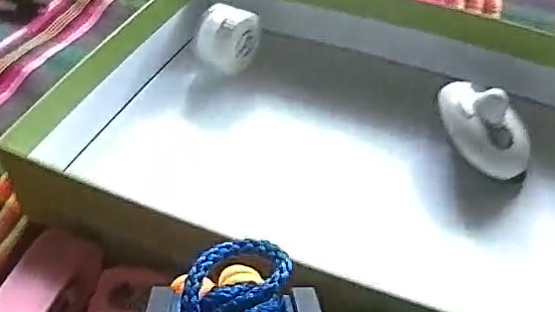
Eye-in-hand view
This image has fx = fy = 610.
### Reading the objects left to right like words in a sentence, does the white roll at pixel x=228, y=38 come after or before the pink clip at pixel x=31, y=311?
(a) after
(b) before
(a)

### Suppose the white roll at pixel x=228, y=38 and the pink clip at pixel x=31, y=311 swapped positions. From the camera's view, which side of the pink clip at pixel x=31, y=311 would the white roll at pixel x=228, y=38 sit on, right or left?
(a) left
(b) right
(a)

